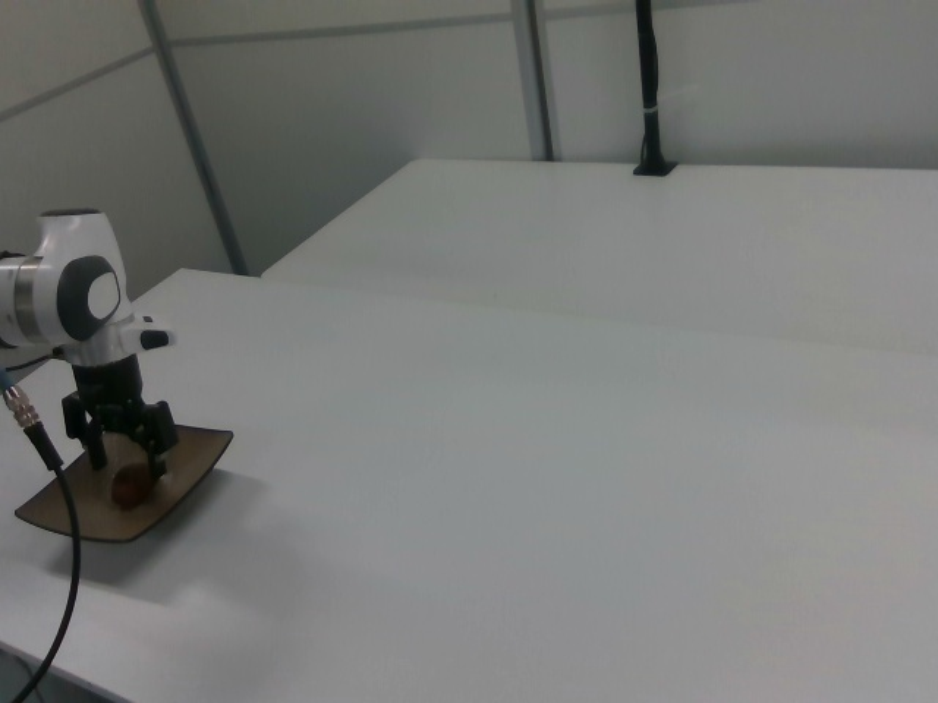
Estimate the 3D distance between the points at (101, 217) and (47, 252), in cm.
8.6
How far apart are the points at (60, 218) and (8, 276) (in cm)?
9.4
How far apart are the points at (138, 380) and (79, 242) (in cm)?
20.0
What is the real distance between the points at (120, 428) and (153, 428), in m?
0.046
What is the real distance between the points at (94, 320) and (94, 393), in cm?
14.8
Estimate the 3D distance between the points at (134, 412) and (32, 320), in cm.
20.6
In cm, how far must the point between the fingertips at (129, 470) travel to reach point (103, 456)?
4.6
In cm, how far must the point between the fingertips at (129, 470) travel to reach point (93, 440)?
6.1
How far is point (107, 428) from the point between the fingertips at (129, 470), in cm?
6.9
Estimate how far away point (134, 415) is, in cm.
110.3
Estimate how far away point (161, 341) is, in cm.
109.1
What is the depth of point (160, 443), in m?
1.105
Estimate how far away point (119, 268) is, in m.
1.048
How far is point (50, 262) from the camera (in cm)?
94.3
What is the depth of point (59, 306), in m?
0.928
